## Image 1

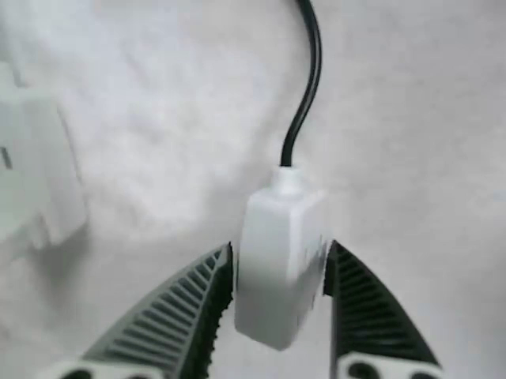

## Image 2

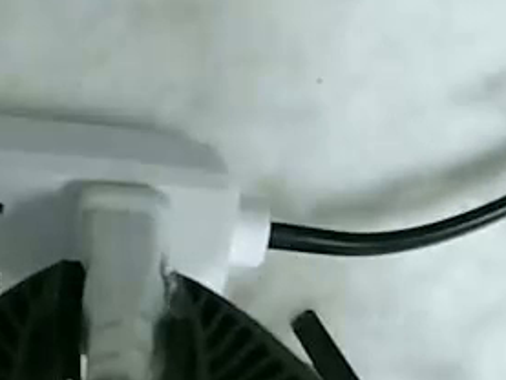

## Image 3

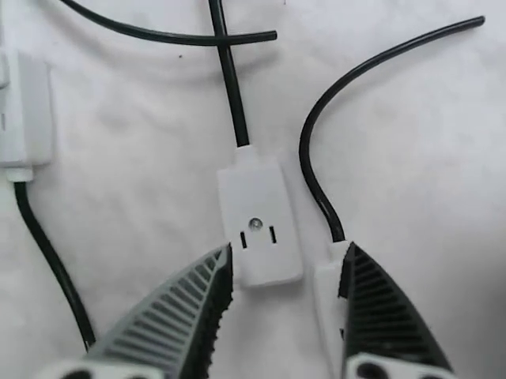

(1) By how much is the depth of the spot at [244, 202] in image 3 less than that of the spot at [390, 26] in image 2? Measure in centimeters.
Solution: 3 cm
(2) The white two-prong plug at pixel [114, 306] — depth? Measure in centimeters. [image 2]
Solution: roughly 13 cm
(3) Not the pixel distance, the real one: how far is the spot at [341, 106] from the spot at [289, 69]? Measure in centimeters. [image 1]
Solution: roughly 2 cm
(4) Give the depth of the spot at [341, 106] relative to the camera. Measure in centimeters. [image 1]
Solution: roughly 12 cm
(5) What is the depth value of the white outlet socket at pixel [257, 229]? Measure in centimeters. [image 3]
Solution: roughly 15 cm
